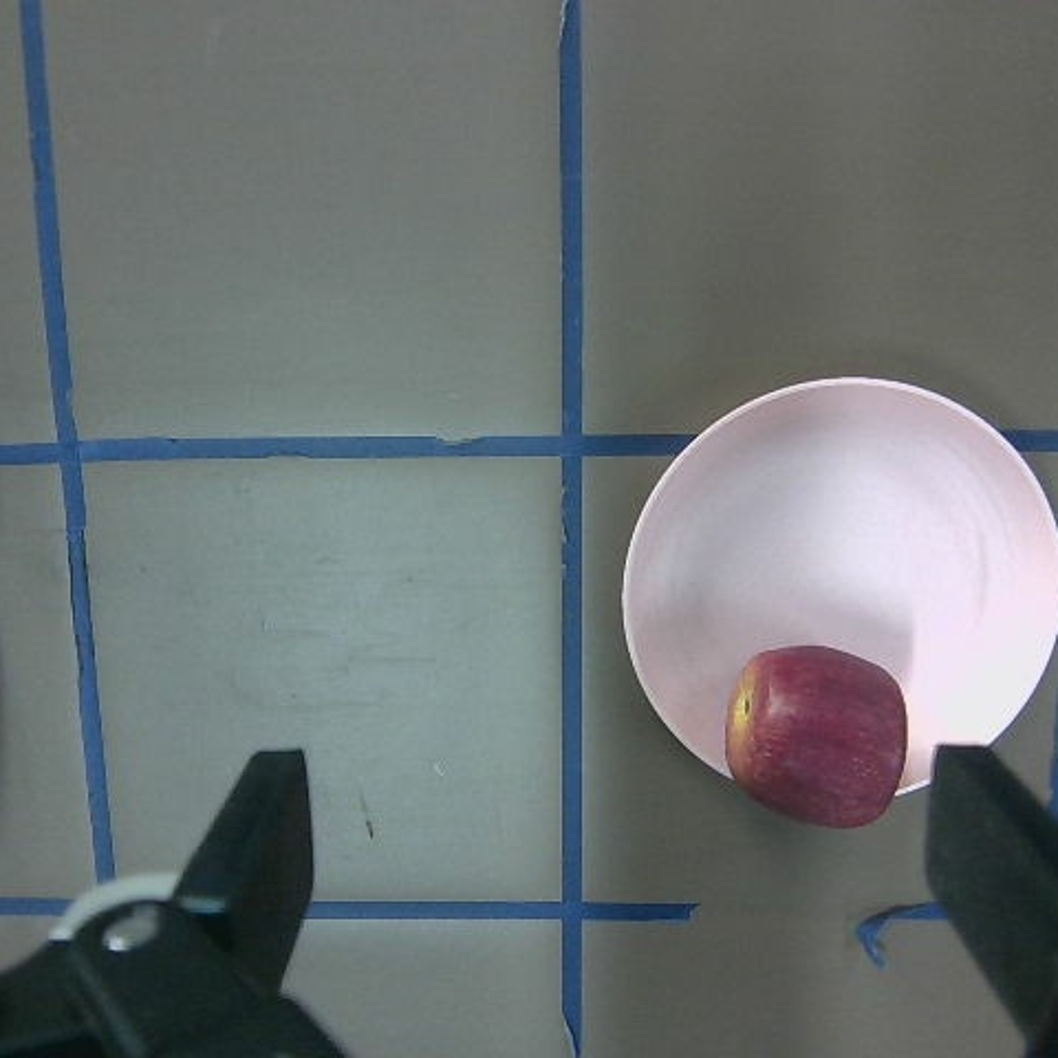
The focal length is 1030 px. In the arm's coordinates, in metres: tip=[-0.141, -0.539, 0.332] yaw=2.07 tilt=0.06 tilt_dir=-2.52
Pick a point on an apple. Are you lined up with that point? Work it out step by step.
Apple: at (821, 737)
Spot straight below the gripper: (588, 504)
Error right in the image: about 0.094 m
Error up in the image: about -0.087 m
Image right, in the arm's axes = (cos(yaw), sin(yaw)) = (cos(2.07), sin(2.07)) = (-0.479, 0.878)
Image up, in the arm's axes = (-sin(yaw), cos(yaw)) = (-0.878, -0.479)
Move = error right * image right + error up * image up = 0.094 * (-0.479, 0.878) + (-0.087) * (-0.878, -0.479) = (0.031, 0.124) m
Target = tip + move = (-0.141, -0.539) + (0.031, 0.124) = (-0.110, -0.415) m
Length of the move = sqrt(0.031^2 + 0.124^2) = 0.128 m
Lined up (within 0.02 m)? 0.128 >= 0.02, so no
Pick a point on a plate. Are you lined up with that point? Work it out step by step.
Plate: at (878, 530)
Spot straight below the gripper: (588, 504)
Error right in the image: about 0.134 m
Error up in the image: about -0.013 m
Image right, in the arm's axes = (cos(yaw), sin(yaw)) = (cos(2.07), sin(2.07)) = (-0.479, 0.878)
Image up, in the arm's axes = (-sin(yaw), cos(yaw)) = (-0.878, -0.479)
Move = error right * image right + error up * image up = 0.134 * (-0.479, 0.878) + (-0.013) * (-0.878, -0.479) = (-0.053, 0.124) m
Target = tip + move = (-0.141, -0.539) + (-0.053, 0.124) = (-0.194, -0.415) m
Length of the move = sqrt((-0.053)^2 + 0.124^2) = 0.135 m
Lined up (within 0.02 m)? 0.135 >= 0.02, so no
